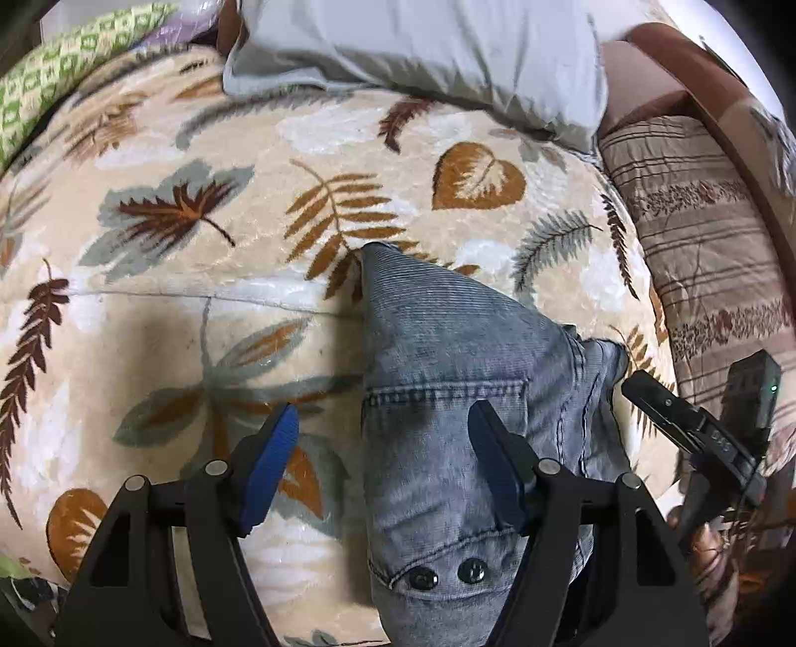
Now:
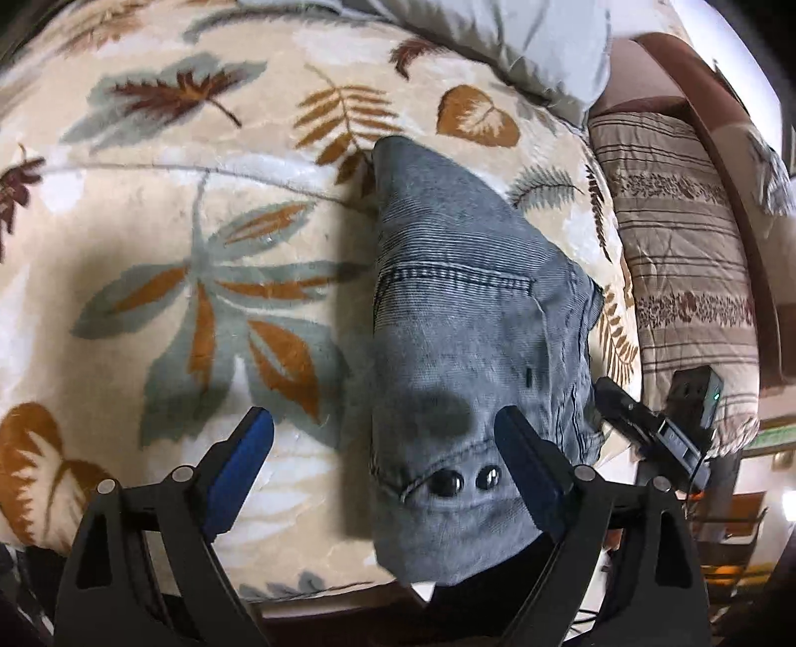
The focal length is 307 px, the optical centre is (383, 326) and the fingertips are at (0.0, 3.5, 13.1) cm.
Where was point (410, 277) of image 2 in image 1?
[383, 404]
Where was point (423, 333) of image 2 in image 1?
[395, 455]
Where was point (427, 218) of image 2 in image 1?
[399, 343]
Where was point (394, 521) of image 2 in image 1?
[386, 603]
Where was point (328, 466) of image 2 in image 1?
[332, 551]
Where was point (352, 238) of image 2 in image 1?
[346, 349]
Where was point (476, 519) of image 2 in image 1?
[465, 608]
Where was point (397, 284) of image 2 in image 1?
[373, 410]
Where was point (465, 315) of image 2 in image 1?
[444, 431]
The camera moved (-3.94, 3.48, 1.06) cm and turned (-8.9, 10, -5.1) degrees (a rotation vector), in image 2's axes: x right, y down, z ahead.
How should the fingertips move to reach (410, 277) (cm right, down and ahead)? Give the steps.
Match in image 1: (383, 404)
Lens distortion: small
Corrected for the turn = (383, 404) rotated by (8.9, -10, 5.1) degrees = (325, 353)
Shift in x = 325 - 410 = -85 px
Pixels from centre = 325 - 383 = -58 px
Depth = (focal length · move right - pixels from centre · move ahead) / shift = (307 · (-3.94) - (-58) · 1.06) / (-85) = (-1209.58 - (-61.48)) / (-85) = -1148.1 / (-85) = 13.5 cm
Right of the camera = (x - centre x) · depth / focal length = (410 - 383) · 13.5 / 307 = 1.2 cm
Down from the camera = (y - centre y) · depth / focal length = (277 - 326) · 13.5 / 307 = -2.2 cm
Offset = (right, down, depth) - fingertips = (1.2, -2.2, 13.5) - (0.0, 3.5, 13.1) = (1.2, -5.7, 0.4) cm
Between the fingers? no
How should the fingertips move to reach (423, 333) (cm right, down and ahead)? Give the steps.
Match in image 1: (395, 455)
Lens distortion: small
Corrected for the turn = (395, 455) rotated by (8.9, -10, 5.1) degrees = (333, 401)
Shift in x = 333 - 423 = -90 px
Pixels from centre = 333 - 383 = -50 px
Depth = (focal length · move right - pixels from centre · move ahead) / shift = (307 · (-3.94) - (-50) · 1.06) / (-90) = (-1209.58 - (-53)) / (-90) = -1156.58 / (-90) = 12.9 cm
Right of the camera = (x - centre x) · depth / focal length = (423 - 383) · 12.9 / 307 = 1.7 cm
Down from the camera = (y - centre y) · depth / focal length = (333 - 326) · 12.9 / 307 = 0.3 cm
Offset = (right, down, depth) - fingertips = (1.7, 0.3, 12.9) - (0.0, 3.5, 13.1) = (1.7, -3.2, -0.2) cm
Between the fingers? no
